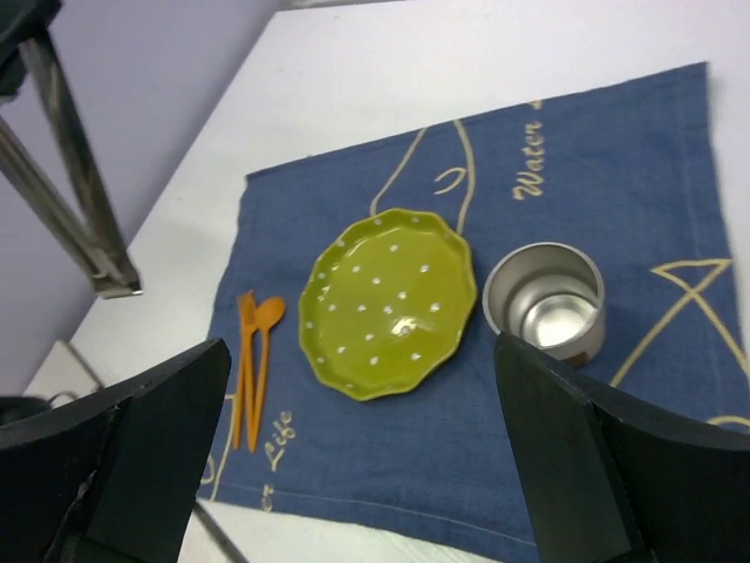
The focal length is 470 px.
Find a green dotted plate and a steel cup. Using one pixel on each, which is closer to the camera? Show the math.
Green dotted plate: at (390, 300), depth ≈ 46.0 cm
Steel cup: at (545, 300), depth ≈ 36.2 cm
Depths: 36.2 < 46.0
Answer: steel cup
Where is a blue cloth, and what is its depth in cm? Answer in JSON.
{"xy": [611, 176], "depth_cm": 39.6}
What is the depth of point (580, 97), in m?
0.438
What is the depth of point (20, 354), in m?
0.751
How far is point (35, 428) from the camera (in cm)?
7.7
